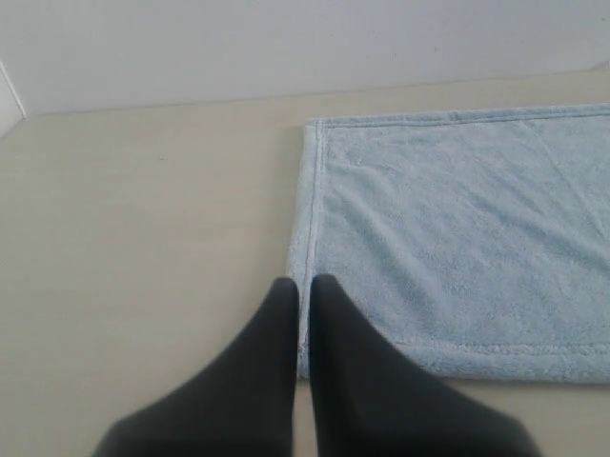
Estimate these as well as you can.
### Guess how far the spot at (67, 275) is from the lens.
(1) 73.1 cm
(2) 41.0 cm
2

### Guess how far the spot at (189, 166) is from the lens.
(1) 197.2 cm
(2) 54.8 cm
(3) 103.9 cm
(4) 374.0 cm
2

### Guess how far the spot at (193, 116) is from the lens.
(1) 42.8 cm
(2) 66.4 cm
2

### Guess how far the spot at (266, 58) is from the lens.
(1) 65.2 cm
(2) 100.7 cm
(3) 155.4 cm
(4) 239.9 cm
1

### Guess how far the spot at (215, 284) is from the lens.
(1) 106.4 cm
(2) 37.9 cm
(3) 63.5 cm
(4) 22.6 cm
2

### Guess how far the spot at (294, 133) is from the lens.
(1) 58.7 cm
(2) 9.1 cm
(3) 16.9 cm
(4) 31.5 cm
1

